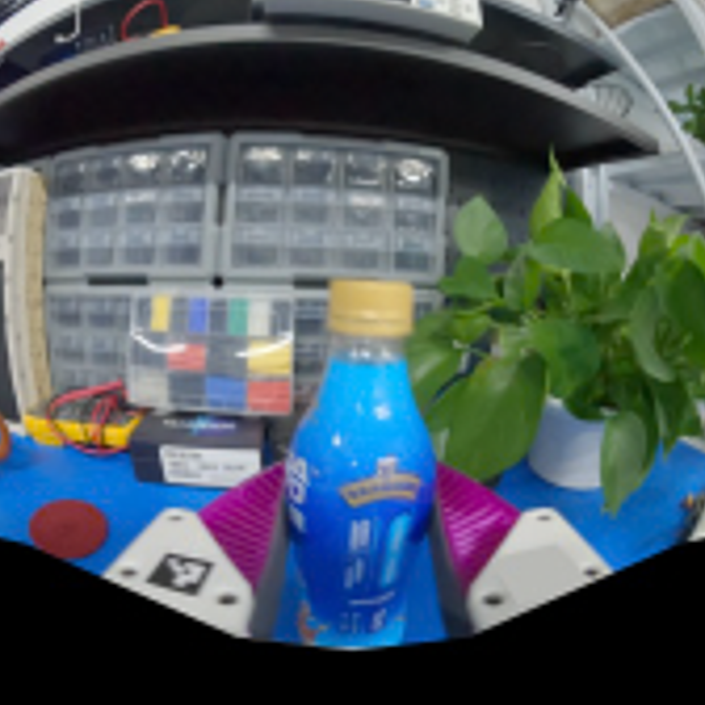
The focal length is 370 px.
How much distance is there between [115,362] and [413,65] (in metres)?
0.508

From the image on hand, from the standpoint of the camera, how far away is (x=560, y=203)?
0.308m

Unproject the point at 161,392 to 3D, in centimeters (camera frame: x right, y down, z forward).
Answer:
(-21.3, 4.9, 37.0)

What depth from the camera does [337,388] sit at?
4.32 inches

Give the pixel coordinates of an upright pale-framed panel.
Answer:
(2, 295)

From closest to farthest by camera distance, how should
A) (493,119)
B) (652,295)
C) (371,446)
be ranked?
(371,446) → (652,295) → (493,119)

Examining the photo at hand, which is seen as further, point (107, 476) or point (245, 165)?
point (245, 165)

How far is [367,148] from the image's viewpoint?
15.46 inches

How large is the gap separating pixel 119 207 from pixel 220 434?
0.311 meters

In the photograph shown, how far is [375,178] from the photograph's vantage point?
1.330 feet

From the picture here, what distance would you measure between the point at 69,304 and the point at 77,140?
1.111 feet

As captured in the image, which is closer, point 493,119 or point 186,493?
point 186,493

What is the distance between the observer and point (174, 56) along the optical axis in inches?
9.26

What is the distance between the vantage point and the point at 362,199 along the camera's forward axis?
16.18 inches

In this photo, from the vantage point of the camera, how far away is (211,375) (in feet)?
1.239

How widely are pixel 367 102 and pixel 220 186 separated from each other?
21.7 cm

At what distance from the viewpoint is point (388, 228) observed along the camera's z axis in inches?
16.76

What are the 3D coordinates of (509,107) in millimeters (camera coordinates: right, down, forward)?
(193, -293, 340)
